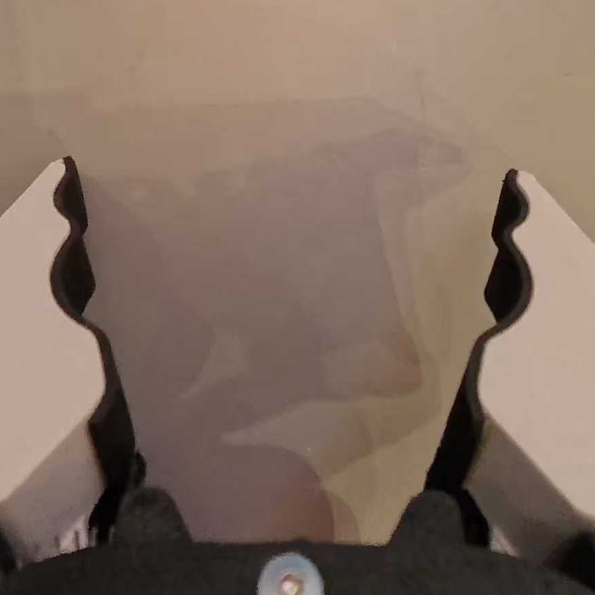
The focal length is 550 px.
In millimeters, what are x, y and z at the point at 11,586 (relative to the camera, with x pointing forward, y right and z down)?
(54, -26, 25)

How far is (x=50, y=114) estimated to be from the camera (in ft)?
0.47

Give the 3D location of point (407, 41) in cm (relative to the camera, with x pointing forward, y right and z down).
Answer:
(15.6, 3.2, -7.8)

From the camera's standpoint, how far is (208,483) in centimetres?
14.7

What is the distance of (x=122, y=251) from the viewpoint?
0.476 feet

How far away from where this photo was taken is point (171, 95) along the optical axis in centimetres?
14.7

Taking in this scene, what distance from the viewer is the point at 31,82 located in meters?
0.14

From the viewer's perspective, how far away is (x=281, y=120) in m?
0.15

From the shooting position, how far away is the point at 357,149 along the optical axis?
15.4cm

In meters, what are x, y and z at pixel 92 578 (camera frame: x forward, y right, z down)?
(0.054, -0.019, 0.025)

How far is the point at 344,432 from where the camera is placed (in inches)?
5.97

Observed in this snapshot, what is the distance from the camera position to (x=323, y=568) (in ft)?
0.18
